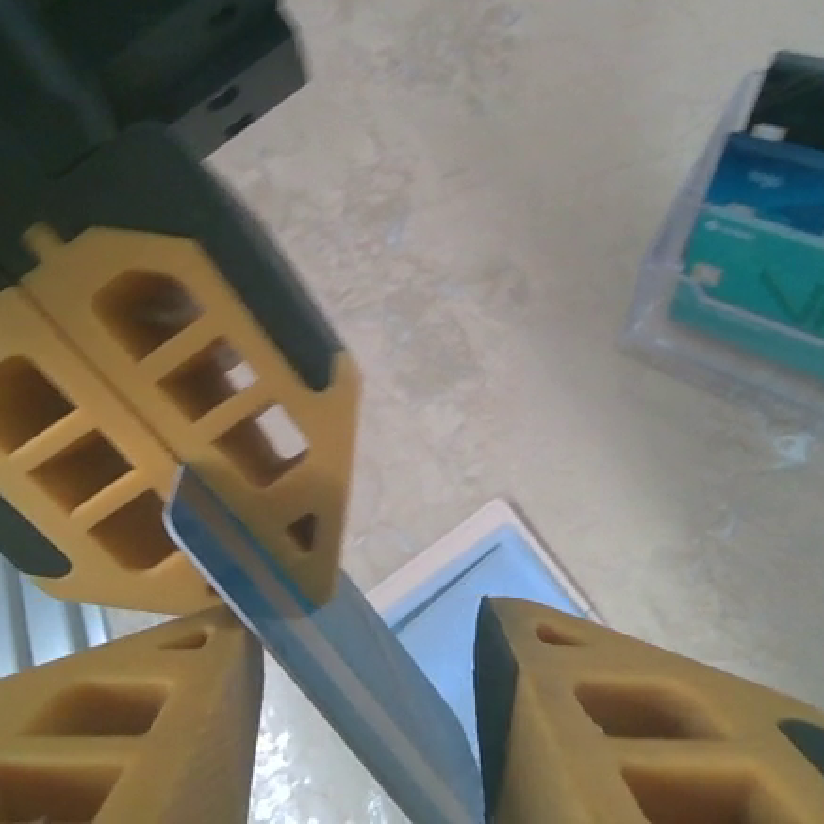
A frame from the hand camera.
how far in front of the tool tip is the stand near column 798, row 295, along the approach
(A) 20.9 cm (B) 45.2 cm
(A) 20.9 cm
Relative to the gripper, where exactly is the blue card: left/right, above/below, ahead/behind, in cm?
0.5 cm left, 0.6 cm down, 0.0 cm forward
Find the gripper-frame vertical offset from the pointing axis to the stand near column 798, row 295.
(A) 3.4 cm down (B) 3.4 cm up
(A) 3.4 cm down
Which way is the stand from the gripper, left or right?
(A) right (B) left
(A) right
